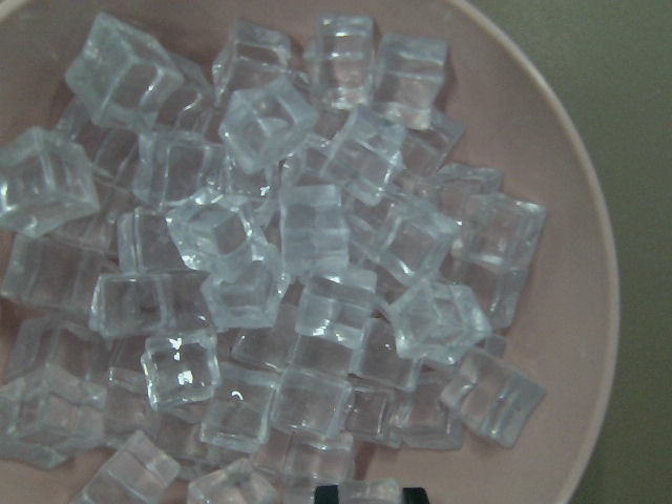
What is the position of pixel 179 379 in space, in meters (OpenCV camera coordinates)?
(-0.054, 0.043, 0.168)

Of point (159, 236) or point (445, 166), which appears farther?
point (445, 166)

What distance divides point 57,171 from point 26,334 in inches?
2.11

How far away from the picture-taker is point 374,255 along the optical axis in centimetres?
17.1

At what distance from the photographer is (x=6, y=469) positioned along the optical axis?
13.8 cm

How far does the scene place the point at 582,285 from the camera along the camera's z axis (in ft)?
0.516

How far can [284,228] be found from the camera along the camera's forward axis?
0.166 metres

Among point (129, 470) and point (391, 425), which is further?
point (391, 425)

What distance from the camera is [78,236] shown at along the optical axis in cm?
15.3

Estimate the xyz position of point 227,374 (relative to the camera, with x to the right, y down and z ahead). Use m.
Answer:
(-0.038, 0.042, 0.171)

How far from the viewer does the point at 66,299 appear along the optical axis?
15.5 centimetres

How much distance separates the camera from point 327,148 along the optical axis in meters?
0.167

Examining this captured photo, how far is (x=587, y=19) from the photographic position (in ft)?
0.898

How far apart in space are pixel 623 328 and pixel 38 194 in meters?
0.272

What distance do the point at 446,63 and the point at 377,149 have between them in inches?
1.45

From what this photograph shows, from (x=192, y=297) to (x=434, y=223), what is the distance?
87 millimetres

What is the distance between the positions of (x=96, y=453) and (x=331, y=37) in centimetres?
15.6

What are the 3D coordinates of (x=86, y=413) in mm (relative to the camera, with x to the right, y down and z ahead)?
(-80, 51, 156)

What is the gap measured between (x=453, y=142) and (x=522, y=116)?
2.8 cm

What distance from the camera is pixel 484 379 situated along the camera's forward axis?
0.168 m
